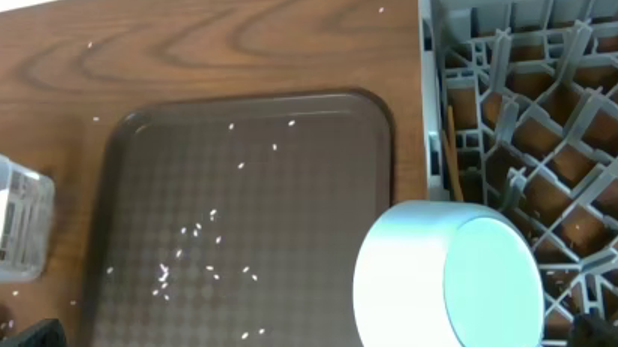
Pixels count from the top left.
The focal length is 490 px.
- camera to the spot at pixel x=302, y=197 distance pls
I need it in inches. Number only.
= 17.8
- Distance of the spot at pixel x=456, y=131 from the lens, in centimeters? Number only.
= 42.2
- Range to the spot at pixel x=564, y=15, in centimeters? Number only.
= 40.3
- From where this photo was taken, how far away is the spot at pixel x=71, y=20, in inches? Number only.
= 24.1
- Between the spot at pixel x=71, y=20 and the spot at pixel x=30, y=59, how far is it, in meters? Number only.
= 0.070
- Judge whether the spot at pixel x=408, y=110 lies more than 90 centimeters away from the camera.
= No.
